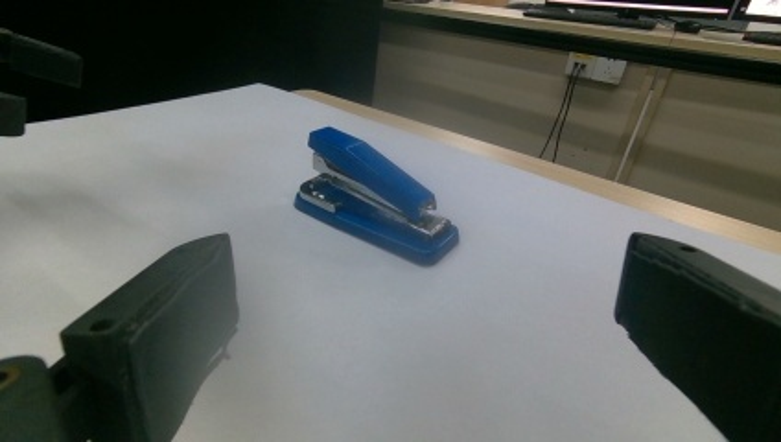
Is the blue stapler too wide for gripper fingers that max out at 10 cm? True or false?
false
Would a person carrying the blue stapler over to the wall socket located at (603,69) have to move it toward the right or the left side of the photo?
right
To reach the wall socket, which vertical direction in the picture must the blue stapler travel?
up
Is the wall socket closer to the camera or farther from it than the blue stapler?
farther
